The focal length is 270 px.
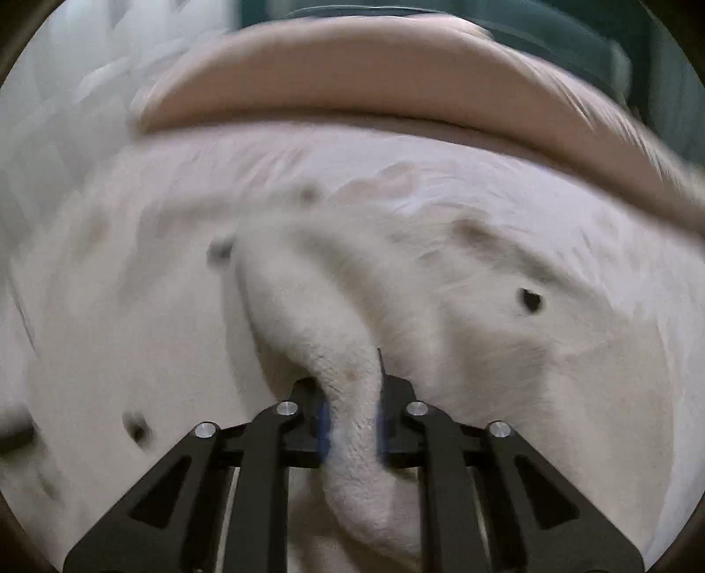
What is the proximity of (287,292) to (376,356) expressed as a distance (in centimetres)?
5.0

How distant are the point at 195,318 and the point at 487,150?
15.33 inches

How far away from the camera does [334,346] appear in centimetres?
9.7

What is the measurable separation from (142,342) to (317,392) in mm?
131

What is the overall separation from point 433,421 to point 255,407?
0.280ft

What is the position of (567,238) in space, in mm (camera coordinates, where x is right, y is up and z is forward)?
(211, 49, 201)

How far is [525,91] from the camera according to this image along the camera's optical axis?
268 mm

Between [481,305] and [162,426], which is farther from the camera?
[481,305]

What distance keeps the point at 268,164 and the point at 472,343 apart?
0.27m

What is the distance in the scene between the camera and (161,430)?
0.335 ft

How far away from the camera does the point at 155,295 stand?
0.15 metres

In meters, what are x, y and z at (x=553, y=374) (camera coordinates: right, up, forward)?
(0.115, -0.049, 0.117)

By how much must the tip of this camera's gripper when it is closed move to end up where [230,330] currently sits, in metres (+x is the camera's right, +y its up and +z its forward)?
(-0.070, 0.012, 0.012)

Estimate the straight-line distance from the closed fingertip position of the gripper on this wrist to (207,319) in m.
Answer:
0.09

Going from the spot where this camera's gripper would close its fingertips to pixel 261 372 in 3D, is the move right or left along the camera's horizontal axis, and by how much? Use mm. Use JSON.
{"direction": "left", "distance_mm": 47}

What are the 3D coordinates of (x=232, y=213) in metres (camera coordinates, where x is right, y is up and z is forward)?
(-0.100, 0.062, 0.205)

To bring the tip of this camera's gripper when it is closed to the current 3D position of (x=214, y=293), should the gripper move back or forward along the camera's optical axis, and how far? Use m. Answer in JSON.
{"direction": "forward", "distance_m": 0.027}

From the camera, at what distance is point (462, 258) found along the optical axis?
171 mm

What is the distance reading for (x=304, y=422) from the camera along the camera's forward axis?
7.5cm

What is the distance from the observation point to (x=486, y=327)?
0.454 feet

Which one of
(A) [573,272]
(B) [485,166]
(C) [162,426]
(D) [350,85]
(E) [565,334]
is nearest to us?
(C) [162,426]

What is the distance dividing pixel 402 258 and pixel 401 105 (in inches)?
13.29

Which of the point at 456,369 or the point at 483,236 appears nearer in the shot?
the point at 456,369

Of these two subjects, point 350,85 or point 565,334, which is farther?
point 350,85

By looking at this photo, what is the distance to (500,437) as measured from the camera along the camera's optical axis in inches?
2.40

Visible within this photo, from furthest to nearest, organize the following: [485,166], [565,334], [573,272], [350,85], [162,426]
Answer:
1. [350,85]
2. [485,166]
3. [573,272]
4. [565,334]
5. [162,426]

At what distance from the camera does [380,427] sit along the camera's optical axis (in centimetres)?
7.7
